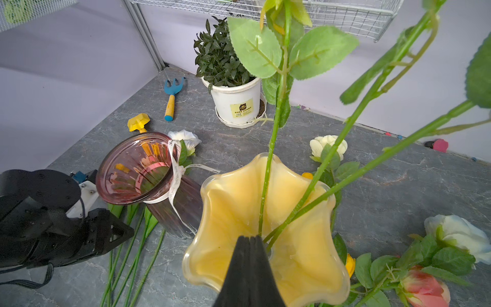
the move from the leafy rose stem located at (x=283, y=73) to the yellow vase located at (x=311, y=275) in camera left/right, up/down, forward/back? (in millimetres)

right by 30 / down by 168 / forward by 21

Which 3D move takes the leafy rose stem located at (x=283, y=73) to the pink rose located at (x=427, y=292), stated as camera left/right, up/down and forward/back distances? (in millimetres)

right by 241 / down by 259 / forward by 119

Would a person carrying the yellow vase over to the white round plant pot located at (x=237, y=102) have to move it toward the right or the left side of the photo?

left

